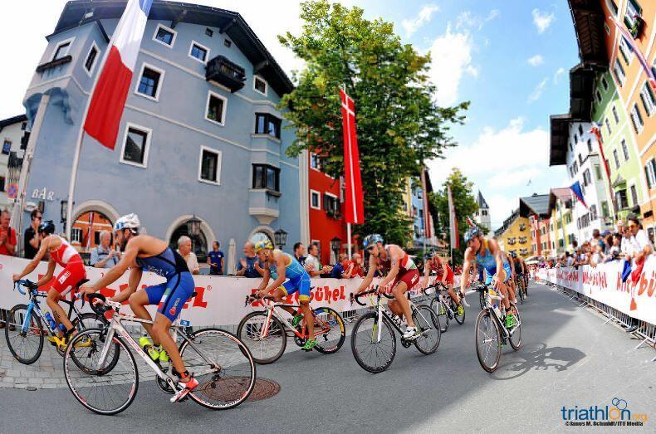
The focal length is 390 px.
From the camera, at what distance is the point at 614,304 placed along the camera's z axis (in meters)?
8.55

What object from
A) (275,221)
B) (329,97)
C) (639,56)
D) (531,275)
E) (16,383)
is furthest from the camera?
(531,275)

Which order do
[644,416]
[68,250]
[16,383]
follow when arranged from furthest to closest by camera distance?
[68,250] > [16,383] > [644,416]

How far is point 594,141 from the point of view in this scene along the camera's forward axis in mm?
36812

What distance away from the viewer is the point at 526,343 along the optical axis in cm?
671

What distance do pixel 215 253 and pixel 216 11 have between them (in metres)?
14.6

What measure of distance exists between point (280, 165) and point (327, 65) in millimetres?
7090

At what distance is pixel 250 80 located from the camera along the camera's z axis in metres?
23.3

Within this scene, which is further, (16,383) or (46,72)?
(46,72)

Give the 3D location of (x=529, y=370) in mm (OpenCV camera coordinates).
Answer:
(2623, 2001, 5027)

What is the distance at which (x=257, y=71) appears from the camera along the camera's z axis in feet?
78.2

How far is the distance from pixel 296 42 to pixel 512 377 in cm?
1998

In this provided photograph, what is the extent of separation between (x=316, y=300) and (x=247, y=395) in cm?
533

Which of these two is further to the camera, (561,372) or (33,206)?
(33,206)

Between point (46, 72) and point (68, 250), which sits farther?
point (46, 72)

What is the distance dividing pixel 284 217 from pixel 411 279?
17.8m

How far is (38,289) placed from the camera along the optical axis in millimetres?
5801

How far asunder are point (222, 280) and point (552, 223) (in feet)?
234

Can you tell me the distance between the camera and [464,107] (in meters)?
19.1

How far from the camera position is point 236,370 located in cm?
412

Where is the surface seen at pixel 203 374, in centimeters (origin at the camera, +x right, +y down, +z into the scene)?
(-132, 167, 409)

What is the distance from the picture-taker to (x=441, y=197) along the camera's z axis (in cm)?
4569

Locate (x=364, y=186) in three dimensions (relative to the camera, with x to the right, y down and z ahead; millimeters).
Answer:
(1711, -1455, 18281)
